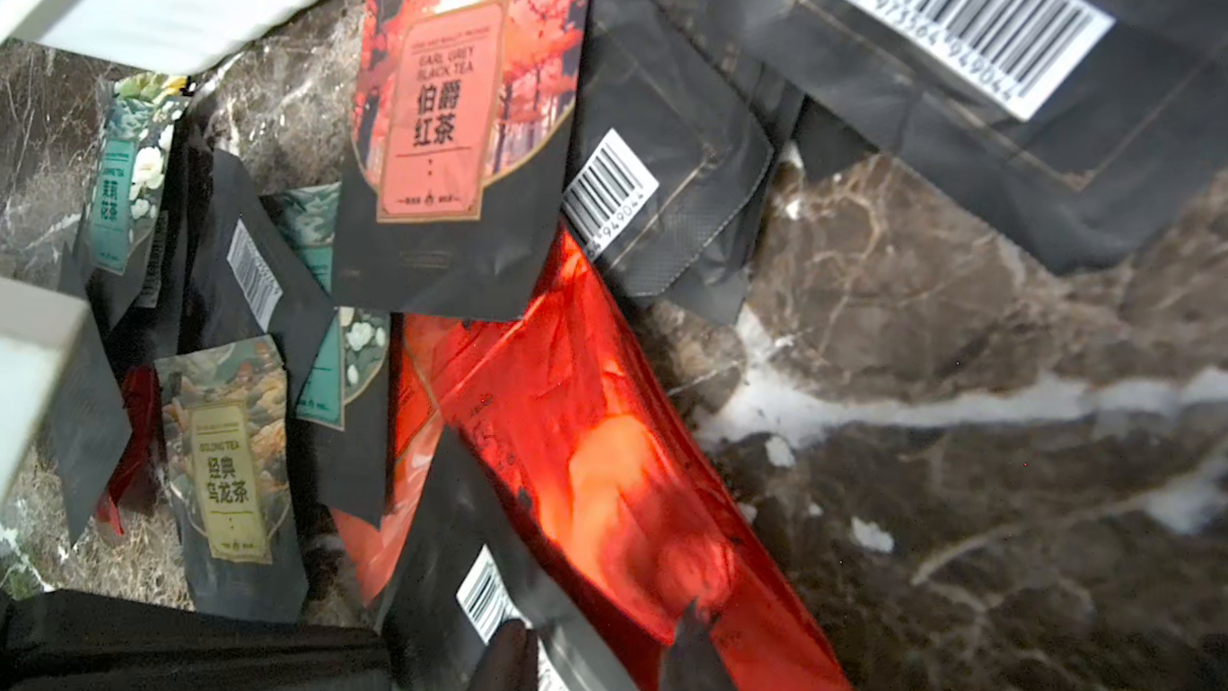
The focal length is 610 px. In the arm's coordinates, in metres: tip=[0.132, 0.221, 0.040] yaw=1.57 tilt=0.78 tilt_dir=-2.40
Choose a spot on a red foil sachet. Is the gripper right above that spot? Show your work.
Red foil sachet: at (623, 487)
Where the gripper would land: (641, 602)
Gap right in the image ≈ -0.003 m
Gap up in the image ≈ 0.019 m
Image right, in the arm's axes = (cos(yaw), sin(yaw)) = (cos(1.57), sin(1.57)) = (0.001, 1.000)
Image up, in the arm's axes = (-sin(yaw), cos(yaw)) = (-1.000, 0.001)
Move = gap right · image right + gap up · image up = -0.003 · (0.001, 1.000) + 0.019 · (-1.000, 0.001) = (-0.019, -0.003) m
Goal = tip + move = (0.132, 0.221) + (-0.019, -0.003) = (0.113, 0.218) m
Length of the move = √((-0.019)² + (-0.003)²) = 0.019 m
Lined up (within 0.02 m)? 0.019 < 0.02, so yes
